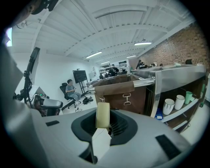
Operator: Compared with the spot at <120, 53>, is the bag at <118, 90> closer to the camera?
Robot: Yes
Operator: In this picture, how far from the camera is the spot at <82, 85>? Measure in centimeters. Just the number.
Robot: 338.7
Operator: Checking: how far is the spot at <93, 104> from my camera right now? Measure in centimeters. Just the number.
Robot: 212.1
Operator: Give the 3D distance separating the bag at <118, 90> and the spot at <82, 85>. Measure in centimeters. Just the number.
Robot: 363.5
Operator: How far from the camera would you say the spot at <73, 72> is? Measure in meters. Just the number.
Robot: 2.790
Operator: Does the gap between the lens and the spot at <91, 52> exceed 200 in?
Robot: No
